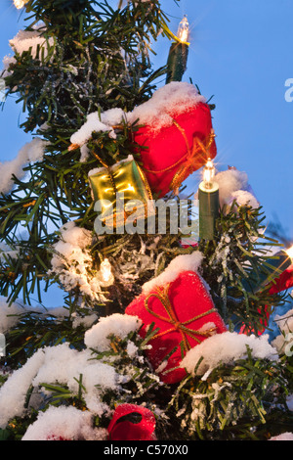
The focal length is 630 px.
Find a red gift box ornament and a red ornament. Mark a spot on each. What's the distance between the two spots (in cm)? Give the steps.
Red gift box ornament: pixel (176, 140), depth ~ 36.1 cm
Red ornament: pixel (177, 321), depth ~ 33.4 cm
Gap across the image ~ 10.0 cm
Depth gap = 36.1 - 33.4 = 2.7 cm
Straight-line distance = sqrt(gap across the image**2 + depth gap**2) = sqrt(10.0**2 + 2.7**2) = 10.4 cm
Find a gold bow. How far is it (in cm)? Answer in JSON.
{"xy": [175, 320], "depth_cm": 33.4}
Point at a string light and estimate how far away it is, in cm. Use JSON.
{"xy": [209, 174], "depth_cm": 32.5}
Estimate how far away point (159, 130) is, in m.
0.361
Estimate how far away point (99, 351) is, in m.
0.307
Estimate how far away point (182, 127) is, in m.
0.361
